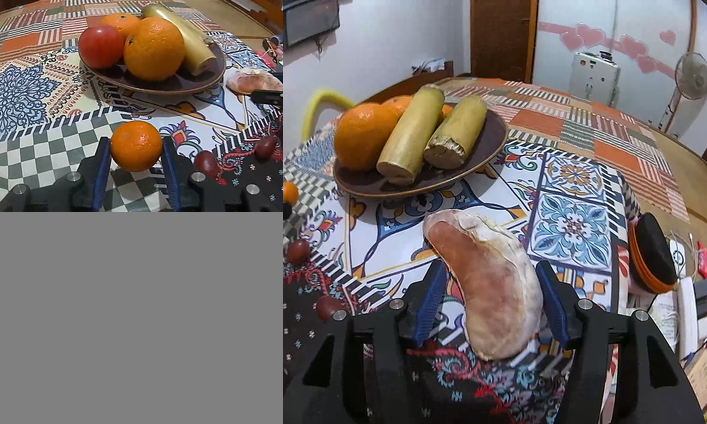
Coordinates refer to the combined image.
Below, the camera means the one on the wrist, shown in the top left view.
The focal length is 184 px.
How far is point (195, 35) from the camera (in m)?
0.207
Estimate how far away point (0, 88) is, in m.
0.195
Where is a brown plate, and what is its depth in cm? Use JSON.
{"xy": [154, 87], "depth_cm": 18.3}
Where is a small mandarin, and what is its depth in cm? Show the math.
Location: (136, 145)
Edge pixels: (110, 147), (162, 144)
Size in pixels = sqrt((162 - 110)^2 + (147 - 144)^2) = 52 px
Actual size: about 3.2 cm
Distance from the camera = focal length * actual size / size in pixels = 184 * 3.2 / 52 = 11.3 cm
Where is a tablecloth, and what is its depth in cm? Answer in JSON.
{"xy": [17, 87], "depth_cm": 19.8}
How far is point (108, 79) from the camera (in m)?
0.179
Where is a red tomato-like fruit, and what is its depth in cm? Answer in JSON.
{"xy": [101, 46], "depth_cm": 17.1}
